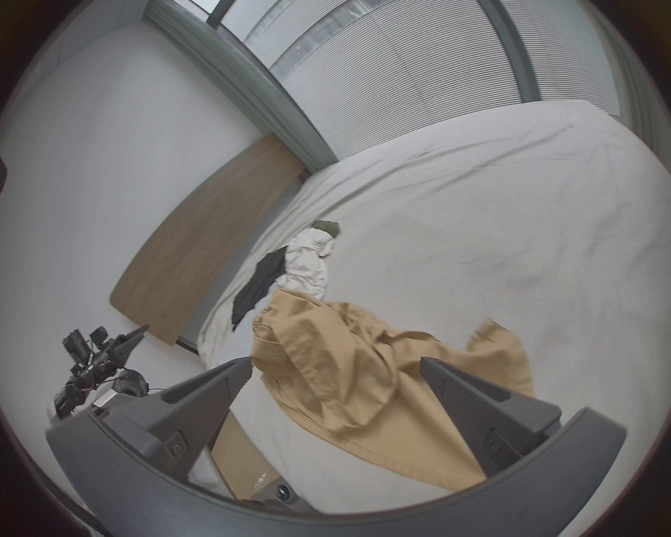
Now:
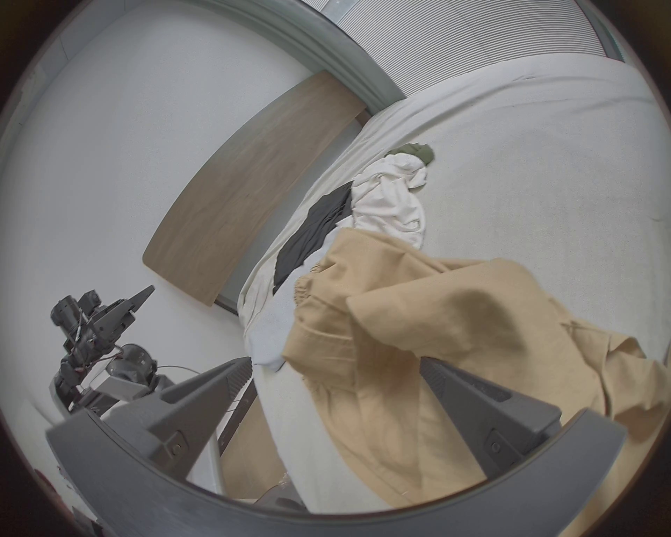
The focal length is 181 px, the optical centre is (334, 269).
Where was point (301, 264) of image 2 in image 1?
[253, 307]
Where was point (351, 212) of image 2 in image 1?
[285, 271]
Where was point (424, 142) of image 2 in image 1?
[335, 218]
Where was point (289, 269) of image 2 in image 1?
[244, 311]
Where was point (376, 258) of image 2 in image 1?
[293, 304]
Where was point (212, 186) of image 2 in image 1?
[173, 238]
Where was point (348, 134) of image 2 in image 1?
[290, 191]
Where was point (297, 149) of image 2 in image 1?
[247, 207]
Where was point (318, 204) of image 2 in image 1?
[263, 261]
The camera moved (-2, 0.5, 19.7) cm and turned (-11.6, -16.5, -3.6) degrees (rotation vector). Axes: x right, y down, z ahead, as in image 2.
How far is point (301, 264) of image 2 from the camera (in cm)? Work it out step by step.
In image 1: (253, 307)
Lens distortion: small
With the camera's turn undone = (253, 307) rotated by (11.6, 16.5, 3.6) degrees = (310, 265)
Parallax in x = 310 - 301 = 9 px, too small to triangulate
Depth ≈ 41.2 cm
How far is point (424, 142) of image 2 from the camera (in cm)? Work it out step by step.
In image 1: (335, 218)
Lens distortion: too large to triangulate
Depth ≈ 35.8 cm
